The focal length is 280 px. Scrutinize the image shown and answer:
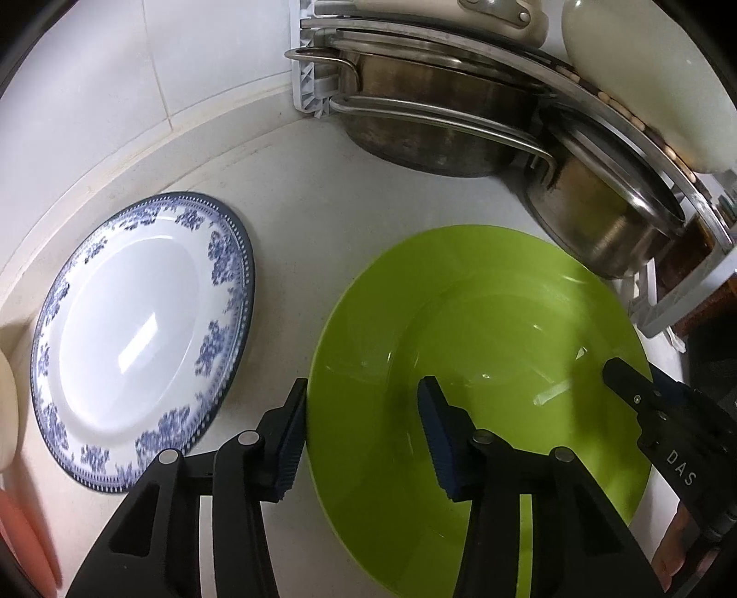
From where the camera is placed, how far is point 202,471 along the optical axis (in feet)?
0.210

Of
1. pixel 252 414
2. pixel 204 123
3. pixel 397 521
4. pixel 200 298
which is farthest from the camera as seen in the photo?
pixel 204 123

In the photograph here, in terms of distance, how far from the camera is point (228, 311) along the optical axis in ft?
0.432

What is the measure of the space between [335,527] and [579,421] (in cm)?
13.8

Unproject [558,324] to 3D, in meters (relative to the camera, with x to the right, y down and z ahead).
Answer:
(0.118, 0.007, 0.144)

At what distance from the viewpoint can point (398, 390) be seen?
0.121 meters

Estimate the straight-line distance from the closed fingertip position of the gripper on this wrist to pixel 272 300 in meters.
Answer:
0.067

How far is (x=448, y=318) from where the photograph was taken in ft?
0.464

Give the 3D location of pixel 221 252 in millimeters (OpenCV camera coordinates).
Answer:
(-85, -36, 149)

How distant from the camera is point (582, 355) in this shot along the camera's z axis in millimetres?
135

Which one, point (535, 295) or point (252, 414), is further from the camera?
point (535, 295)

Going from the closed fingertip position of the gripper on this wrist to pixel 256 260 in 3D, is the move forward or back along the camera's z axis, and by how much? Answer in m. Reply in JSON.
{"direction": "forward", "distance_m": 0.030}

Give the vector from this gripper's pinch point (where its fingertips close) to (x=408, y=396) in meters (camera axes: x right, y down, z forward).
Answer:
(0.020, 0.003, -0.008)

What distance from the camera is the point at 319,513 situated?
0.328 ft

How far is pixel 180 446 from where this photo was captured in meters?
0.097

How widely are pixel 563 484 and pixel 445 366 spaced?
0.275 feet

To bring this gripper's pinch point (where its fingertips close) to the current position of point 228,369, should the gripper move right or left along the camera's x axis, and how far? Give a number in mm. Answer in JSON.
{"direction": "left", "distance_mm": 61}

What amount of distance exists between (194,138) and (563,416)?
347 millimetres

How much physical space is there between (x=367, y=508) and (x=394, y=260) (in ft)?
0.371

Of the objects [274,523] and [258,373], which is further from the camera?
[258,373]

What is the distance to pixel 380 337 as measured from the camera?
0.125 m

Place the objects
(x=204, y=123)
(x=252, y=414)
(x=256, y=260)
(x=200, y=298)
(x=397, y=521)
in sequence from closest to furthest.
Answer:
1. (x=397, y=521)
2. (x=252, y=414)
3. (x=200, y=298)
4. (x=256, y=260)
5. (x=204, y=123)

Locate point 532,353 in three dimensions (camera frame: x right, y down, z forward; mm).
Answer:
(93, 23, 137)

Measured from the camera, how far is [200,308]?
137mm

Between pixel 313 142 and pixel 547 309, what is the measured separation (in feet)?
0.791

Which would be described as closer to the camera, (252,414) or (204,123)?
(252,414)

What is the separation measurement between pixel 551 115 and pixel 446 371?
7.86 inches
